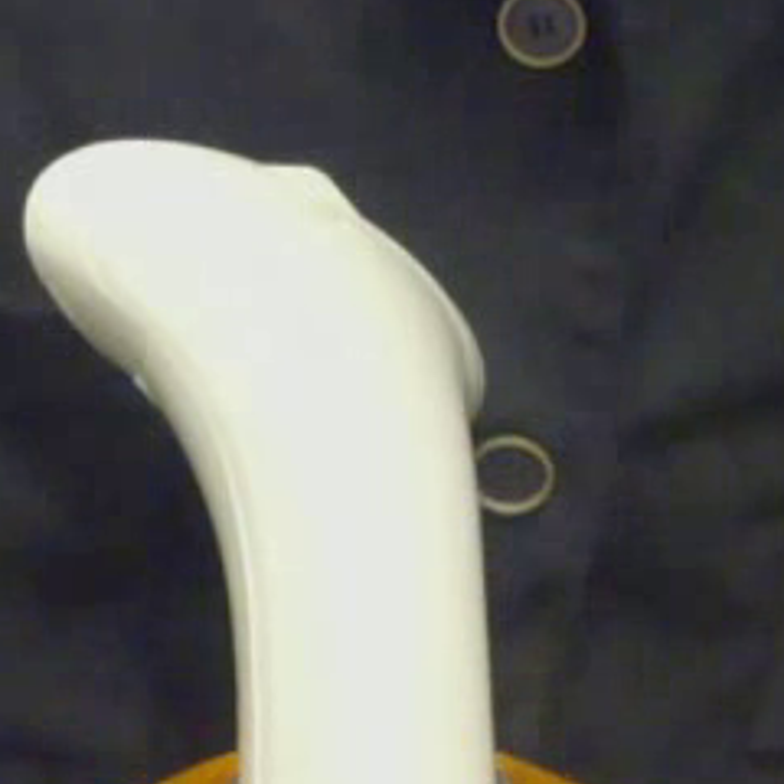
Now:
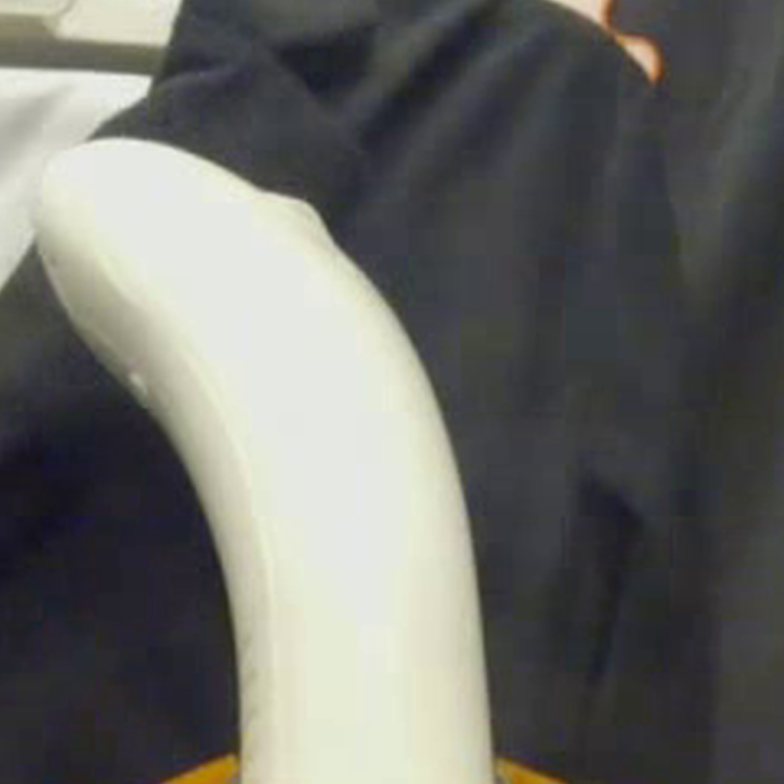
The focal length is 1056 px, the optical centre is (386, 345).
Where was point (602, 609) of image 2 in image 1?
out of view
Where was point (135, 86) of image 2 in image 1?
out of view
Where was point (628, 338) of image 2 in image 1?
out of view
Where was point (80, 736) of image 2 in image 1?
out of view
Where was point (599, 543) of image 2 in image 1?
out of view
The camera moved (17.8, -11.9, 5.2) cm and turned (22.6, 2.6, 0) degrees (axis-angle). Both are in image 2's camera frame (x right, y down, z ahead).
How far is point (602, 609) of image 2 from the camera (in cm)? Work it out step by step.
In image 1: out of view, so can't triangulate
Depth by eye: about 26.1 cm
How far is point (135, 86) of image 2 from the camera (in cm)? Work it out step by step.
In image 1: out of view, so can't triangulate
Depth by eye: about 28.4 cm
